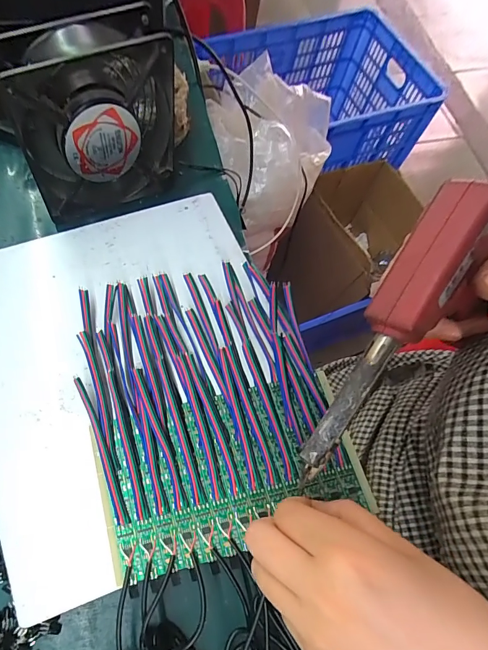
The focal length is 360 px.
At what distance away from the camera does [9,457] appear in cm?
19.5

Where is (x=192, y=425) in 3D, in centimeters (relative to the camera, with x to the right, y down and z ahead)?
(-3.6, 6.9, 22.9)

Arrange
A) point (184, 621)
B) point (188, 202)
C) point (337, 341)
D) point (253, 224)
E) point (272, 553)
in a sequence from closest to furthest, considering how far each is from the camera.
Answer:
point (272, 553) < point (184, 621) < point (188, 202) < point (253, 224) < point (337, 341)

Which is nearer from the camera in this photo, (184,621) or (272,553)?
(272,553)

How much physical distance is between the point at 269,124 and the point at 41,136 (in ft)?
1.370

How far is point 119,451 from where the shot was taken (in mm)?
211

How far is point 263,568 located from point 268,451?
0.076m

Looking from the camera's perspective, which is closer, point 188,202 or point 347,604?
point 347,604

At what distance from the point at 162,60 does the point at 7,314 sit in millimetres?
206

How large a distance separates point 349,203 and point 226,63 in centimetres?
55.0

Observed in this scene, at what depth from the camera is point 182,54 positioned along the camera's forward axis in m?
0.467

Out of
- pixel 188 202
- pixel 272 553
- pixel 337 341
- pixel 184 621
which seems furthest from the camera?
pixel 337 341

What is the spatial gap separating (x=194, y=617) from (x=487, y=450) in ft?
0.649

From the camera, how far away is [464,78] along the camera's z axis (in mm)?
2092

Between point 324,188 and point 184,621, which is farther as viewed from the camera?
point 324,188

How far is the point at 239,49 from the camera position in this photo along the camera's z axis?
3.971 feet

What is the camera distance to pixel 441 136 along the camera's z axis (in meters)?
1.701

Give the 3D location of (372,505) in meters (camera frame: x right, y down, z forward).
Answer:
(0.079, 0.116, 0.228)

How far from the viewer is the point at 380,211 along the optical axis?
125.6 centimetres

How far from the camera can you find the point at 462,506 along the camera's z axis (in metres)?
0.193

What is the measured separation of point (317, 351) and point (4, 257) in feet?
3.087

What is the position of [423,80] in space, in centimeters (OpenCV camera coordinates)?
(47.0, -64.8, 124.6)

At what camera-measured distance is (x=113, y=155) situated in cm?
30.7
